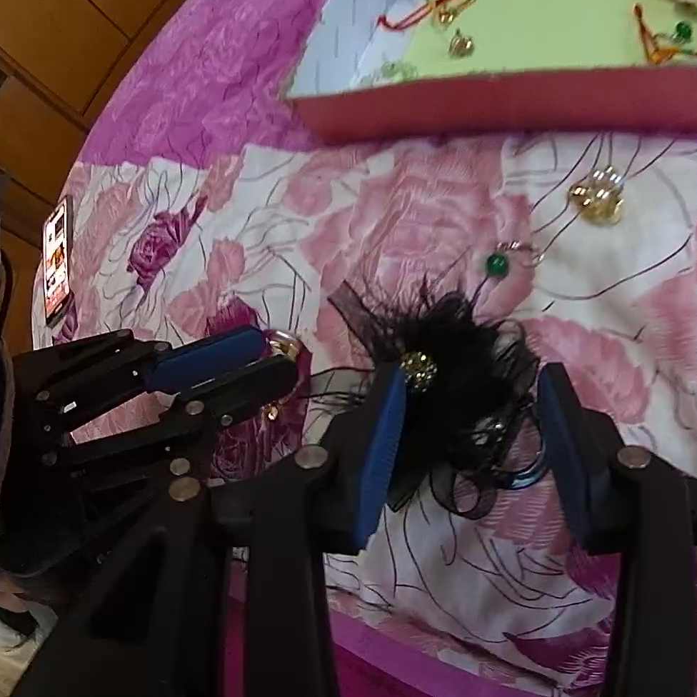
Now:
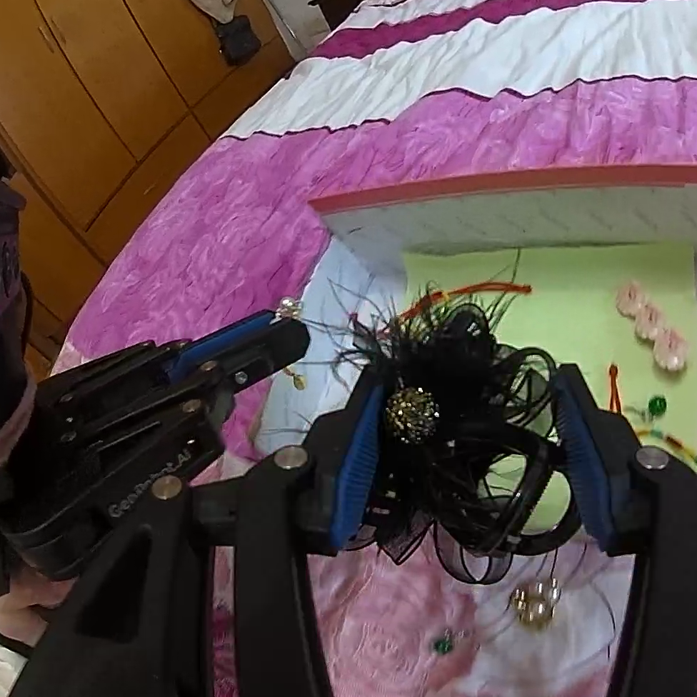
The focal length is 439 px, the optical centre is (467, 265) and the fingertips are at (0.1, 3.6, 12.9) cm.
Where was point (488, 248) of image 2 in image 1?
out of view
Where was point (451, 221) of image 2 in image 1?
out of view
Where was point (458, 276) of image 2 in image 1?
out of view
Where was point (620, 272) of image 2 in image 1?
out of view
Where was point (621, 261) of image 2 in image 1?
out of view
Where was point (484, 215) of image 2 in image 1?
out of view
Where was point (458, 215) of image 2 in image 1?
out of view
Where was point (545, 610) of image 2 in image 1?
[609, 195]
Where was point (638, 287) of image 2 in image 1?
out of view
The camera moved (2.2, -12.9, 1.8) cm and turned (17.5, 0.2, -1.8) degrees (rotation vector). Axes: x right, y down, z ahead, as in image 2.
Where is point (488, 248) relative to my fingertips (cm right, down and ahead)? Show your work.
In image 1: out of view, so can't triangulate
Depth ≈ 28.2 cm
Right of the camera = (x - centre x) · depth / focal length = (488 - 467) · 28.2 / 439 = 1.3 cm
Down from the camera = (y - centre y) · depth / focal length = (248 - 265) · 28.2 / 439 = -1.1 cm
From the fingertips = (right, down, depth) - fingertips = (1.3, -1.1, 28.2) - (0.1, 3.6, 12.9) = (1.2, -4.7, 15.3) cm
Would the fingertips close on that exact spot? no
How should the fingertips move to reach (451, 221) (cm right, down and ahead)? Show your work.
In image 1: out of view, so can't triangulate
Depth ≈ 26.6 cm
Right of the camera = (x - centre x) · depth / focal length = (451 - 467) · 26.6 / 439 = -1.0 cm
Down from the camera = (y - centre y) · depth / focal length = (221 - 265) · 26.6 / 439 = -2.7 cm
From the fingertips = (right, down, depth) - fingertips = (-1.0, -2.7, 26.6) - (0.1, 3.6, 12.9) = (-1.1, -6.3, 13.7) cm
Would the fingertips close on that exact spot? no
